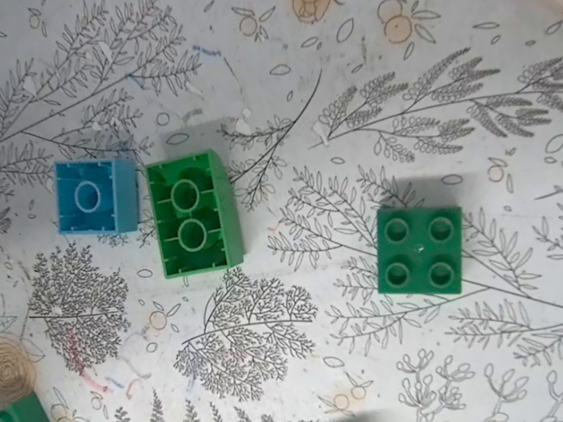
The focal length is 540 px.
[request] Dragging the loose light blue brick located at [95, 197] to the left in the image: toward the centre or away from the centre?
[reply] Away from the centre.
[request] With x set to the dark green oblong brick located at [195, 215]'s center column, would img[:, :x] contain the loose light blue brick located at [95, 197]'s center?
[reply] Yes.
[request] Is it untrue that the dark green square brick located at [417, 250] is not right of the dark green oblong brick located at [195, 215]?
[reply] Yes.
